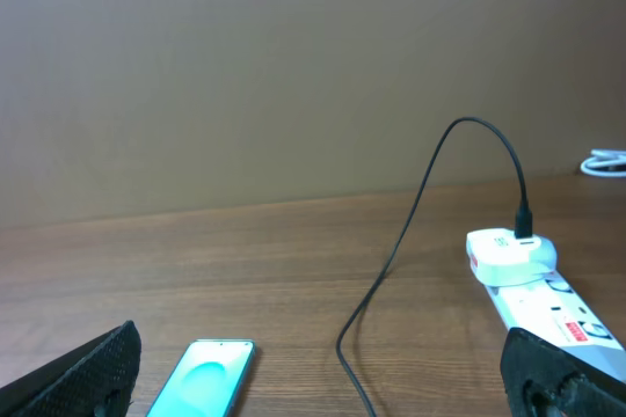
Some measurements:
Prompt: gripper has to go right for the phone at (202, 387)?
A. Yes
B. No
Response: B

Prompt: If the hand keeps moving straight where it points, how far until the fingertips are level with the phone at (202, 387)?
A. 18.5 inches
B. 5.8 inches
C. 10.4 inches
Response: B

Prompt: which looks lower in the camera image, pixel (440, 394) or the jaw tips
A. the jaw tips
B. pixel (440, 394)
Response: B

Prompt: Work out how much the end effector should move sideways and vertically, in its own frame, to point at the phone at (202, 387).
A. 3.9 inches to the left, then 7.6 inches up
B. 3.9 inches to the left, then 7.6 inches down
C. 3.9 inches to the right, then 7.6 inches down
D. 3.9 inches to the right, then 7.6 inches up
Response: B

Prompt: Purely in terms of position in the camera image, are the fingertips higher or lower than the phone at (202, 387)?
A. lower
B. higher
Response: B

